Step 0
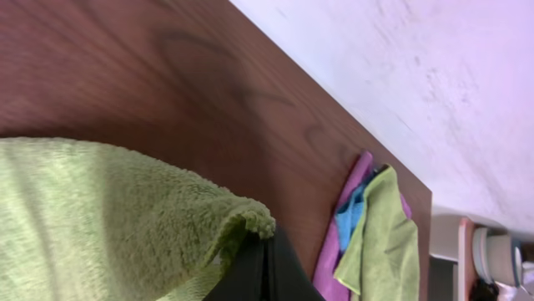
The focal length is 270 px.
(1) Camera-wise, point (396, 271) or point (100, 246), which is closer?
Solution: point (100, 246)
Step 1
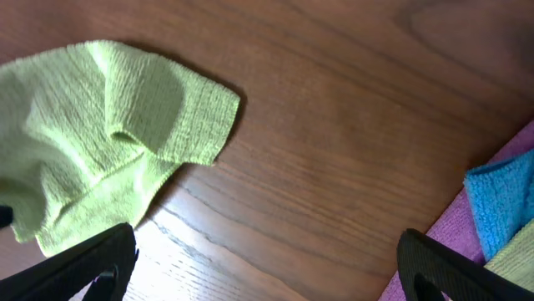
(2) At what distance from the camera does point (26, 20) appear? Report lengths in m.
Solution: 0.252 m
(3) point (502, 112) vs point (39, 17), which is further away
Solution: point (39, 17)
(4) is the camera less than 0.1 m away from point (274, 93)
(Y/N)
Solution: N
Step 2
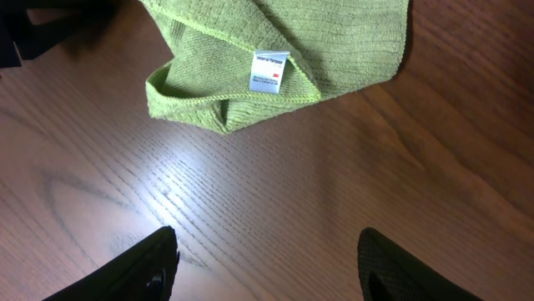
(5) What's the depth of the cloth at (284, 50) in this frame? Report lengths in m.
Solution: 0.185 m
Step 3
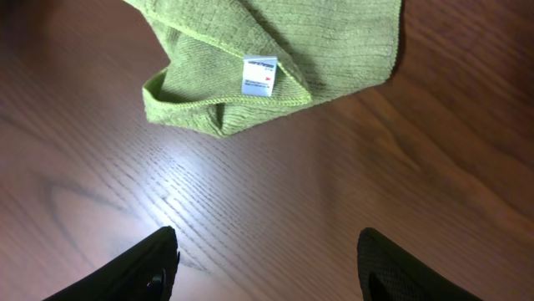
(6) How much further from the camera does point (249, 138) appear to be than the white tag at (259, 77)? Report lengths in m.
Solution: 0.035 m
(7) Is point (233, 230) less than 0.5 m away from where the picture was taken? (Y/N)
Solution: Y
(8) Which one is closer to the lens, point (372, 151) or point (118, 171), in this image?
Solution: point (372, 151)
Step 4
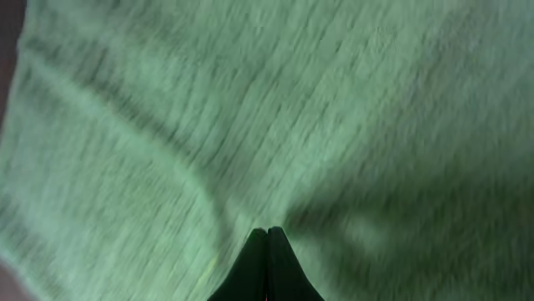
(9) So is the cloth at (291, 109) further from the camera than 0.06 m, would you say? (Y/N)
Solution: Y
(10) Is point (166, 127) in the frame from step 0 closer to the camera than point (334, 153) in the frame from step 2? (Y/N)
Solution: N
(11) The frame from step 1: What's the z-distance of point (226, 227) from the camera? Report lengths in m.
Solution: 0.234 m
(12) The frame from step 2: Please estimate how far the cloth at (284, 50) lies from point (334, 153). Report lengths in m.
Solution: 0.088 m
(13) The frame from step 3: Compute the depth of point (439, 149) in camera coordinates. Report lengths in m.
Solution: 0.204 m
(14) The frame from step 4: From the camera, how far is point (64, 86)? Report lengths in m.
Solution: 0.141 m
